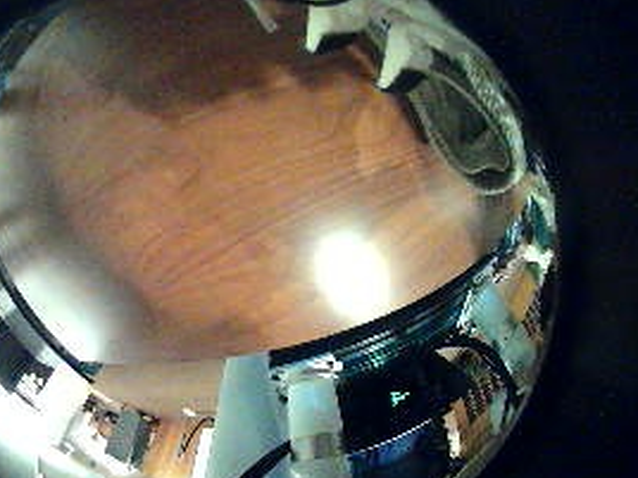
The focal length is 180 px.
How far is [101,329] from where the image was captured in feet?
0.31

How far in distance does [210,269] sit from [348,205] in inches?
4.42

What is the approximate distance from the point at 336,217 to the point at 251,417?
95.1 centimetres

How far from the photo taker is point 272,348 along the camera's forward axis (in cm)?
17.0

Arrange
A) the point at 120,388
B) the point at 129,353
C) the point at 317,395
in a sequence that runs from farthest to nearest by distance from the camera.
the point at 120,388
the point at 317,395
the point at 129,353

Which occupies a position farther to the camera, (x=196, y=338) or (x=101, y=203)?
(x=196, y=338)

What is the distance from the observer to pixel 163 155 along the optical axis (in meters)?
0.08

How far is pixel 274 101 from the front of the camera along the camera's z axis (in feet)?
0.30

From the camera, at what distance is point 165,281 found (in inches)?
4.20

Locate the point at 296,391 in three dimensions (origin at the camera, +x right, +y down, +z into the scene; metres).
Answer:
(-0.015, 0.273, 0.261)

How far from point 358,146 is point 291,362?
32.2 cm

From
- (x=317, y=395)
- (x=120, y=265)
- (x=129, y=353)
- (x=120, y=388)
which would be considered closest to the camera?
(x=120, y=265)

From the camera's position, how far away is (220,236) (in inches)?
4.31

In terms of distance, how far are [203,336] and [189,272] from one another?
0.09 meters

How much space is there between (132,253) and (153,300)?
0.176ft

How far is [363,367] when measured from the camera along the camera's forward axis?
34.3 centimetres

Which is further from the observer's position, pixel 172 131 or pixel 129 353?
pixel 129 353

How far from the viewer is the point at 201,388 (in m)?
1.33

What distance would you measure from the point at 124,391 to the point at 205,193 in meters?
4.14

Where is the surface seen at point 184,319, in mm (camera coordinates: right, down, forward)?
(-124, 80, 126)

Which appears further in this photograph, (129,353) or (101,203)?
(129,353)

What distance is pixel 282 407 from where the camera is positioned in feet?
2.08

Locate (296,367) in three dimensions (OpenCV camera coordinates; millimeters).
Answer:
(-22, 224, 271)
